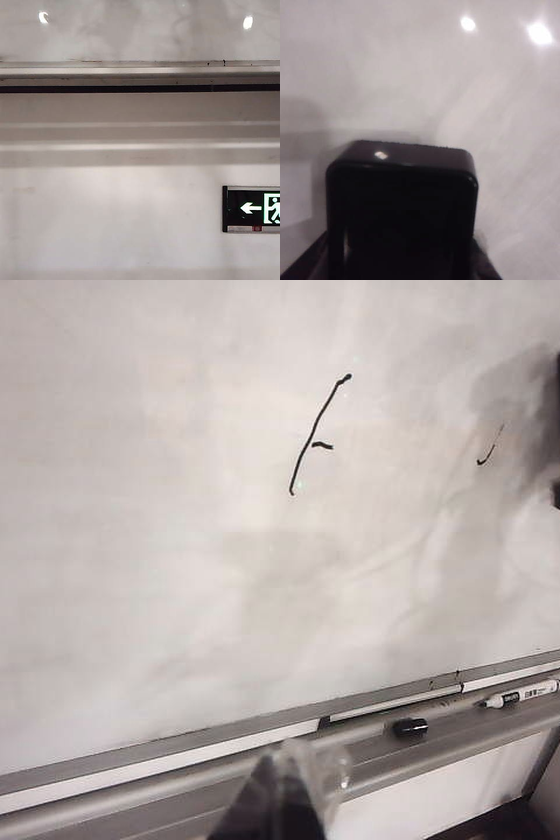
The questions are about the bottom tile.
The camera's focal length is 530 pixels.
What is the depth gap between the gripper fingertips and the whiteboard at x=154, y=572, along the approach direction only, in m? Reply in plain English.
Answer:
The forward distance from the fingertips along the tool axis to the whiteboard at x=154, y=572 is 0.224 meters.
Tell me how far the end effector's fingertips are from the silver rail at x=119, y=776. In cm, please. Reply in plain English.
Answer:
The gap from the gripper tips to the silver rail at x=119, y=776 is around 35.9 centimeters.
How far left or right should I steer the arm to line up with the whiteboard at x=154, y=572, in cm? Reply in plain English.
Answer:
Compared with the fingertips, the whiteboard at x=154, y=572 sits off to the side by 10.1 centimeters left.
